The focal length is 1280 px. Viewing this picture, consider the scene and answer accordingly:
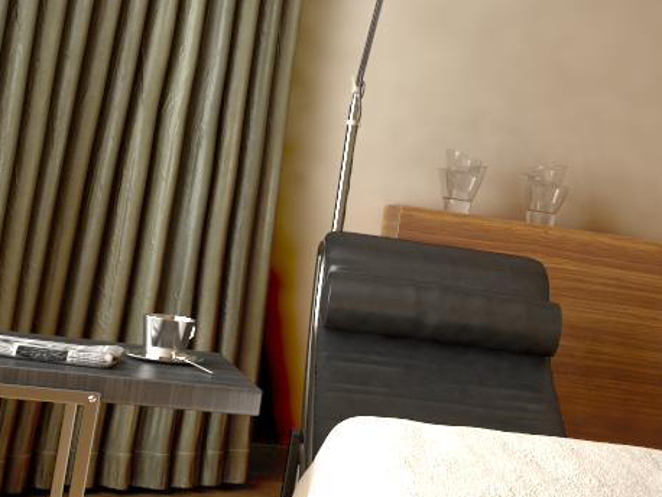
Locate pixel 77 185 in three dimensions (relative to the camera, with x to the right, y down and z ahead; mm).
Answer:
(-659, -169, 3437)

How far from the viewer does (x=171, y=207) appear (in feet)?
12.0

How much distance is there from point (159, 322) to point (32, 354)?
10.6 inches

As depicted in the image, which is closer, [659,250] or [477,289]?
[477,289]

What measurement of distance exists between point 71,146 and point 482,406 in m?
1.31

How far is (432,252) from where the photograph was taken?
3207 millimetres

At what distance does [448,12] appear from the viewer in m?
4.17

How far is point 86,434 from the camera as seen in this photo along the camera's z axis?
2.14 meters

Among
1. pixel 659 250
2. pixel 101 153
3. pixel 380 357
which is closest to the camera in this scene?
pixel 380 357

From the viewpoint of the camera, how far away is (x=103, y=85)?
3.44 metres

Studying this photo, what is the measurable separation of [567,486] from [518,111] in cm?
241

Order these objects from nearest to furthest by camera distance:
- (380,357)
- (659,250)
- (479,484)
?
(479,484) → (380,357) → (659,250)

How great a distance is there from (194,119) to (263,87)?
253mm

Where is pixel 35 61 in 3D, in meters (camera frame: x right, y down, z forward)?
(-0.74, -0.47, 3.26)

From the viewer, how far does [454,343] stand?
3.02 m

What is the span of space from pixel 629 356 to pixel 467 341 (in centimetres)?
98

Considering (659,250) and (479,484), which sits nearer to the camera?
(479,484)

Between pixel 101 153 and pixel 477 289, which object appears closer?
pixel 477 289

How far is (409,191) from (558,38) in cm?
72

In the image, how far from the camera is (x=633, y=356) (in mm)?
3802

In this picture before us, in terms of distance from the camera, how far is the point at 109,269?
11.8 ft

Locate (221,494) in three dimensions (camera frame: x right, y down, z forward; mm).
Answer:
(-306, 702, 3824)

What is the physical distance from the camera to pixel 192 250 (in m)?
3.70
